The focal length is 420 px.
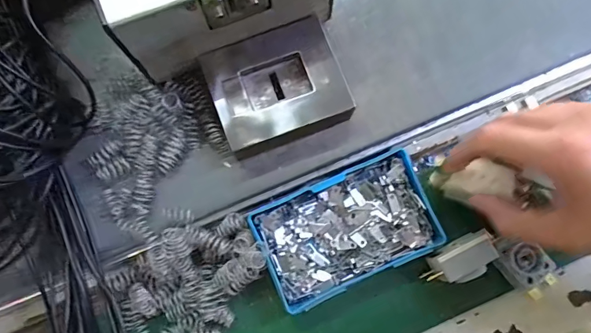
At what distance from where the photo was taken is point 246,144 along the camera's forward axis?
0.836 ft

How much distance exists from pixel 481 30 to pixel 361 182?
0.13m

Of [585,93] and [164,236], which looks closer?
[164,236]

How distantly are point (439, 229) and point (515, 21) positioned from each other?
15.4cm

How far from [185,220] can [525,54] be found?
0.26 m

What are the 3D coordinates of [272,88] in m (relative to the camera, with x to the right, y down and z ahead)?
(-0.015, -0.050, 0.270)

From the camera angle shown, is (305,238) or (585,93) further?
(585,93)

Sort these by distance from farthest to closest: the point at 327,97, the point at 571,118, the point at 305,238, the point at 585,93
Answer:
1. the point at 585,93
2. the point at 305,238
3. the point at 327,97
4. the point at 571,118

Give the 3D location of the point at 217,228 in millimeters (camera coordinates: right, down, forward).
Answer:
(-51, 41, 277)

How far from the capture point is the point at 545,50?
0.955 ft

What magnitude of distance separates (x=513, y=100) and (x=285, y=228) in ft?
0.64

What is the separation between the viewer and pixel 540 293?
288 millimetres

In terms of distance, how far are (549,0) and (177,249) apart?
1.002ft

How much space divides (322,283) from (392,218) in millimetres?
65

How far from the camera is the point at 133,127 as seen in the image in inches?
10.64

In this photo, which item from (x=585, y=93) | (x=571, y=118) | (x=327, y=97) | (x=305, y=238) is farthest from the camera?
(x=585, y=93)

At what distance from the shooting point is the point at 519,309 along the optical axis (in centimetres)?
29.0

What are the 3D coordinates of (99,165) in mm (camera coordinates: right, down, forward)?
(-123, -1, 266)

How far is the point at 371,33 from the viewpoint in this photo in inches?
11.56

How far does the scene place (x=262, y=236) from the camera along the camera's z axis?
11.11 inches

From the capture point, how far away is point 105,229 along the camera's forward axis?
10.65 inches

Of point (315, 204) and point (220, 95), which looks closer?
point (220, 95)

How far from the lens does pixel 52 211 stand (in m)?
0.26
